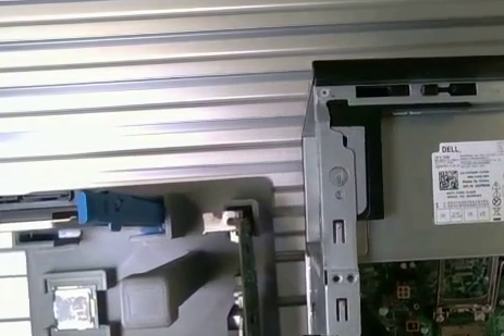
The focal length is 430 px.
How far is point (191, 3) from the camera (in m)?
0.377
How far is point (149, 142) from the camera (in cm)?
37.8
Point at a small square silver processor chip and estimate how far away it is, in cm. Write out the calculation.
Pixel: (74, 301)
Edges: (53, 307), (96, 307)
Apparent size = 96 - 53 = 43 px
Real size ≈ 3.6 cm
Distance from the camera = focal length · real size / apparent size = 430 · 3.6 / 43 = 36.0 cm
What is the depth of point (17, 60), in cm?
37.7
